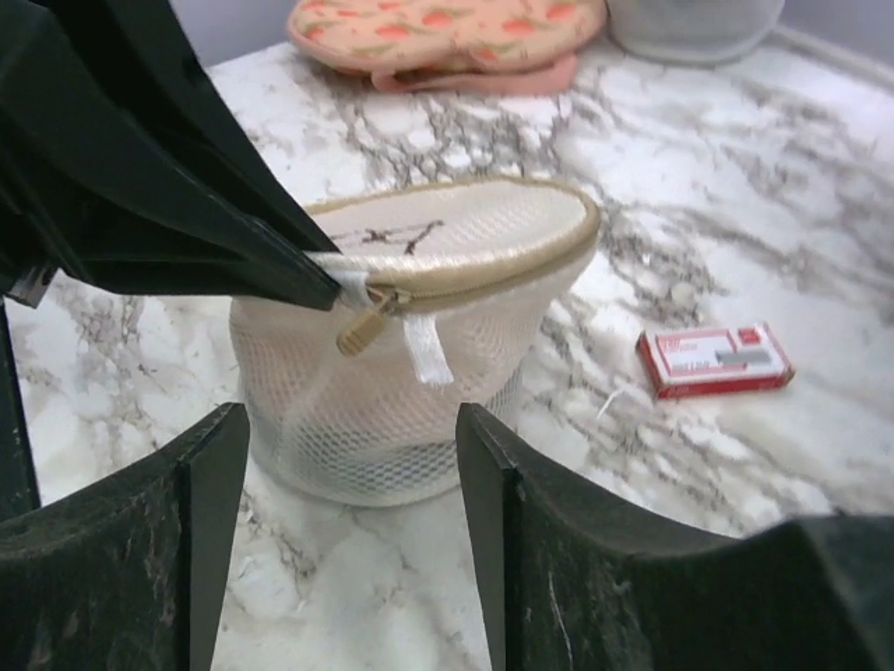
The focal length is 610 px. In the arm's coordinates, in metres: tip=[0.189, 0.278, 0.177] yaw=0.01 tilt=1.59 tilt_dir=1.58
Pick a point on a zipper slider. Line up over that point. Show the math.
Zipper slider: pixel (365, 327)
Going straight down, the gripper lands at: (390, 621)
Error right in the picture ≈ 0.002 m
Error up in the picture ≈ 0.041 m
Picture right, in the arm's axes = (cos(yaw), sin(yaw)) = (cos(0.01), sin(0.01)) = (1.000, 0.010)
Picture up, in the arm's axes = (-sin(yaw), cos(yaw)) = (-0.010, 1.000)
Move = error right * picture right + error up * picture up = 0.002 * (1.000, 0.010) + 0.041 * (-0.010, 1.000) = (0.002, 0.041) m
New position = tip + move = (0.189, 0.278) + (0.002, 0.041) = (0.191, 0.319) m
Distance to move = sqrt(0.002^2 + 0.041^2) = 0.041 m
Lined up before moving (within 0.02 m)? 0.041 >= 0.02, so no
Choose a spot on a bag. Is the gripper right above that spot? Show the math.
Bag: pixel (460, 259)
Going straight down, the gripper lands at: (390, 621)
Error right in the picture ≈ 0.034 m
Error up in the picture ≈ 0.061 m
Picture right, in the arm's axes = (cos(yaw), sin(yaw)) = (cos(0.01), sin(0.01)) = (1.000, 0.010)
Picture up, in the arm's axes = (-sin(yaw), cos(yaw)) = (-0.010, 1.000)
Move = error right * picture right + error up * picture up = 0.034 * (1.000, 0.010) + 0.061 * (-0.010, 1.000) = (0.033, 0.061) m
New position = tip + move = (0.189, 0.278) + (0.033, 0.061) = (0.222, 0.339) m
Distance to move = sqrt(0.033^2 + 0.061^2) = 0.069 m
Lined up (within 0.02 m)? 0.069 >= 0.02, so no
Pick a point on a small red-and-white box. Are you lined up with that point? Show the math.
Small red-and-white box: pixel (703, 362)
Going straight down, the gripper lands at: (390, 621)
Error right in the picture ≈ 0.175 m
Error up in the picture ≈ 0.122 m
Picture right, in the arm's axes = (cos(yaw), sin(yaw)) = (cos(0.01), sin(0.01)) = (1.000, 0.010)
Picture up, in the arm's axes = (-sin(yaw), cos(yaw)) = (-0.010, 1.000)
Move = error right * picture right + error up * picture up = 0.175 * (1.000, 0.010) + 0.122 * (-0.010, 1.000) = (0.174, 0.124) m
New position = tip + move = (0.189, 0.278) + (0.174, 0.124) = (0.363, 0.402) m
Distance to move = sqrt(0.174^2 + 0.124^2) = 0.214 m
Lined up (within 0.02 m)? 0.214 >= 0.02, so no
